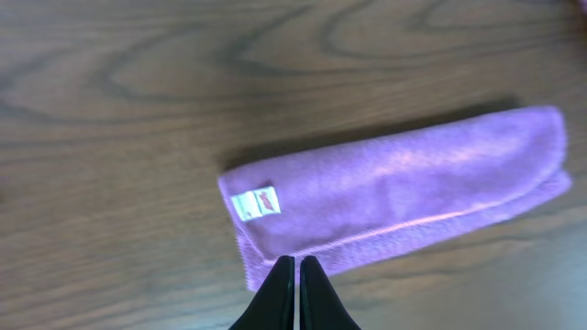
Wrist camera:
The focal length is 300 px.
Operator: Give me the longest visible dimension of the white tag seen at [255, 204].
[1] 3.2 centimeters
[2] 6.3 centimeters
[3] 12.1 centimeters
Robot: 1
Operator: In the real world, how long is the purple cloth seen at [382, 195]?
[1] 29.9 centimeters
[2] 73.1 centimeters
[3] 46.8 centimeters
[4] 19.1 centimeters
Robot: 1
Operator: How much jaw opening does the white tag seen at [255, 204] require?
[1] 3.1 centimeters
[2] 4.7 centimeters
[3] 2.1 centimeters
Robot: 3
Operator: I'm curious how wide the purple cloth seen at [382, 195] is.
[1] 18.6 centimeters
[2] 10.5 centimeters
Robot: 2
Operator: How far do you reckon the white tag seen at [255, 204] is from the purple cloth seen at [382, 195]?
[1] 21.1 centimeters
[2] 10.8 centimeters
[3] 5.5 centimeters
[4] 41.4 centimeters
Robot: 2
